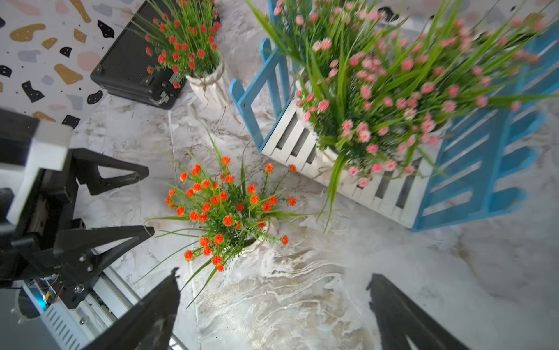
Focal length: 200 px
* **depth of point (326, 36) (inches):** 8.9
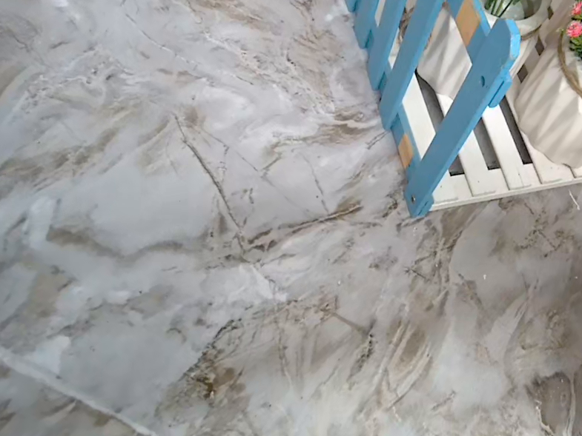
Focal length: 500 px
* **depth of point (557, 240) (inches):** 13.6
